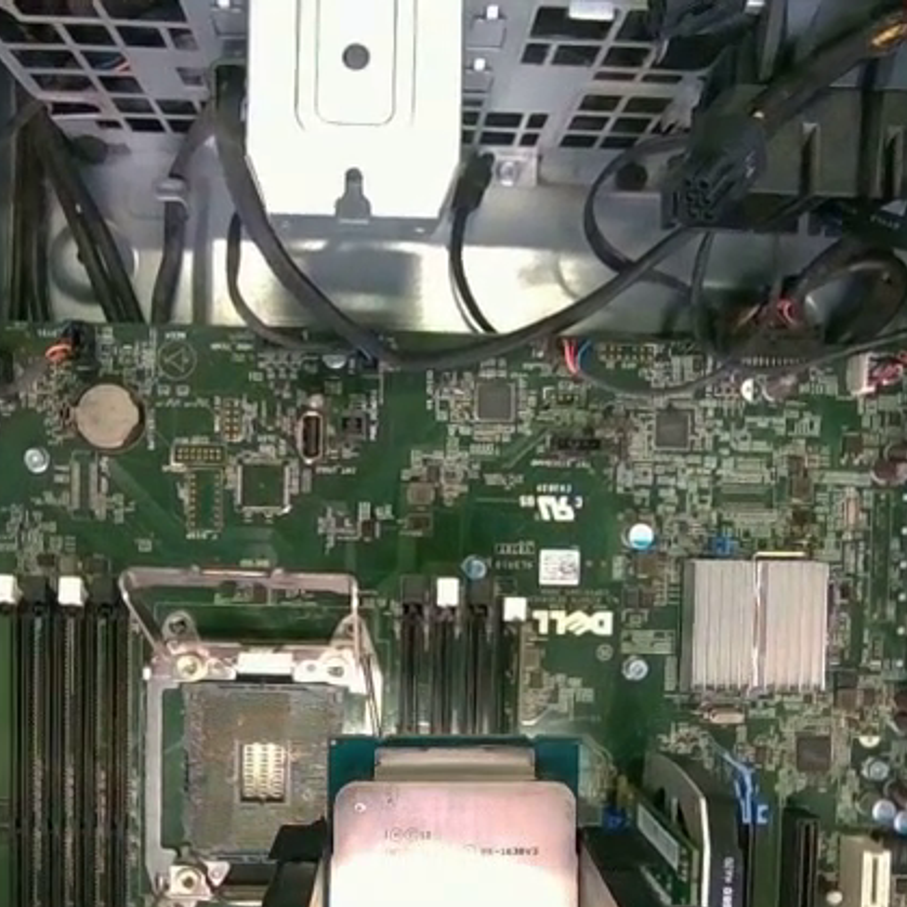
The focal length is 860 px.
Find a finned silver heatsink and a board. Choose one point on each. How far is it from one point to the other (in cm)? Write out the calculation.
Finned silver heatsink: pixel (756, 624), depth ≈ 27.6 cm
Board: pixel (583, 464), depth ≈ 28.2 cm
Gap across the image ≈ 7.6 cm
Depth gap = 28.2 - 27.6 = 0.6 cm
Total distance = sqrt(gap across the image^2 + depth gap^2) = sqrt(7.6^2 + 0.6^2) = 7.6 cm
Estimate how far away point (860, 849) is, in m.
0.278
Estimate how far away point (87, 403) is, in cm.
27.0
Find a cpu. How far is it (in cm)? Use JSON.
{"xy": [453, 897], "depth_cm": 14.6}
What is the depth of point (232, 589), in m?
0.279
